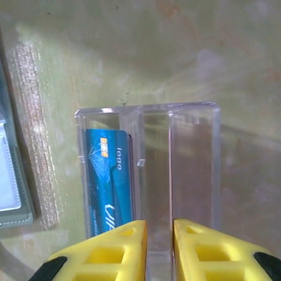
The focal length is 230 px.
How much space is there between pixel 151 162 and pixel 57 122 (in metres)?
0.073

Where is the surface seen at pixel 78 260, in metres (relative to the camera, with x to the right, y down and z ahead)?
(-0.017, 0.033, 0.063)

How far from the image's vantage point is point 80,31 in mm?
156

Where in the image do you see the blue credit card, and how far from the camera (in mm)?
(106, 178), 124 mm

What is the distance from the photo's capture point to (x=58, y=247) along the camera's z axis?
17.6 cm

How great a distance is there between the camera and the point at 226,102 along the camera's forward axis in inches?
5.75

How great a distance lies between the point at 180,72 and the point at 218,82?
0.085ft

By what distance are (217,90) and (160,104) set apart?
0.039m

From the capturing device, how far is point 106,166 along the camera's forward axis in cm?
12.2

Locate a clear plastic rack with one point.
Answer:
(192, 169)

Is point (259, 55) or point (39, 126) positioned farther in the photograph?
point (39, 126)

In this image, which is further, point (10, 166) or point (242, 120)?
point (10, 166)

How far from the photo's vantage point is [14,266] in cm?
18.4

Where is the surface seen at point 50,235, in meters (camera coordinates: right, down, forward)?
(-0.068, 0.072, 0.176)

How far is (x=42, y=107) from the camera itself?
16.6 cm

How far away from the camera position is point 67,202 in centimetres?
17.1

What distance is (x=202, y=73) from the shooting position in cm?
14.7

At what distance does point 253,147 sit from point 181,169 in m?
0.050
